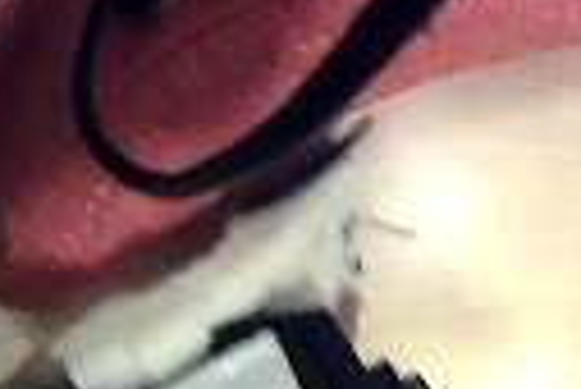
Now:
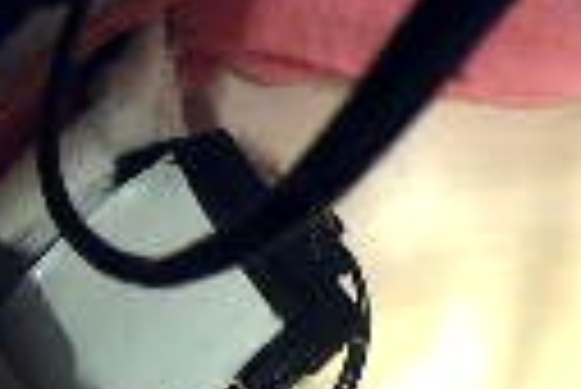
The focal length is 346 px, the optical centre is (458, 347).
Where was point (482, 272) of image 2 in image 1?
[573, 290]
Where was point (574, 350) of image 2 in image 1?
out of view
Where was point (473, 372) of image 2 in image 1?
out of view
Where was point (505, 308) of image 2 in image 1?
out of view
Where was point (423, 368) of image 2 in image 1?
out of view
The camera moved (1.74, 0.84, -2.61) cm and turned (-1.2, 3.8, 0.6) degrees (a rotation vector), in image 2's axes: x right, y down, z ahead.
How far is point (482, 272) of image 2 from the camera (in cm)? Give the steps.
In image 1: (573, 290)
Lens distortion: small
With the camera's turn undone = (573, 290) rotated by (1.2, -3.8, -0.6) degrees = (548, 283)
Disparity in x = 548 − 482 = 66 px
Pixels from centre = 548 − 458 = 90 px
Depth = (focal length × move right − pixels from centre × move ahead) / disparity = (346 × 1.74 − 90 × (-2.61)) / 66 = (602.04 − (-234.9)) / 66 = 836.94 / 66 = 12.7 cm
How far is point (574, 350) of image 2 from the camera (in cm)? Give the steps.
In image 1: out of view, so can't triangulate
Estimated depth ≈ 16.9 cm
